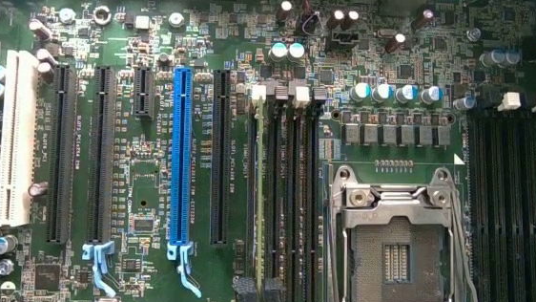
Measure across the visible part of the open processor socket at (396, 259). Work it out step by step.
True size: about 7.9 cm
Opposite edges: (327, 257), (468, 262)
Size in the image = sqrt((468 - 327)^2 + (262 - 257)^2) = 141 px
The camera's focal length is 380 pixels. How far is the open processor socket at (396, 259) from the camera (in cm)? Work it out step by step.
Depth = focal length * true size / size in the image = 380 * 7.9 / 141 = 21.3 cm
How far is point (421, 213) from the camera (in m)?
0.200
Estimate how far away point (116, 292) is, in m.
0.193
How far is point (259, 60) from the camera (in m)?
0.209
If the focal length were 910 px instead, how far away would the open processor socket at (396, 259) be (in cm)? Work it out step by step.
Depth = focal length * true size / size in the image = 910 * 7.9 / 141 = 51.0 cm
